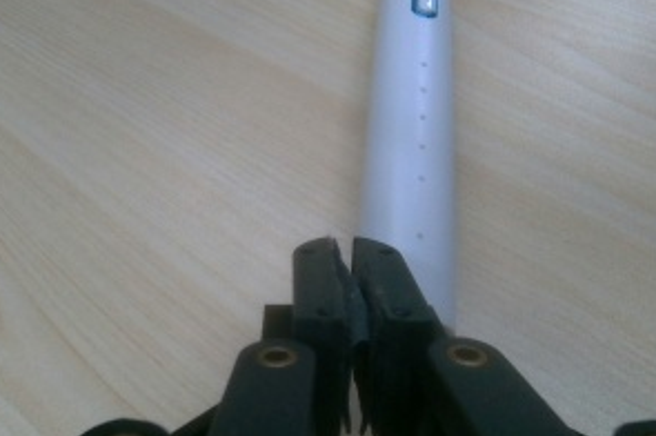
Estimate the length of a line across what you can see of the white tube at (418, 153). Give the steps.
Physical size ≈ 2.4 cm
Endpoints: (368, 153), (452, 153)
Apparent size = 452 − 368 = 84 px
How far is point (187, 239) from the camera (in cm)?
15.2
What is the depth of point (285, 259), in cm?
14.5
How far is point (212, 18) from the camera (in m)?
0.197
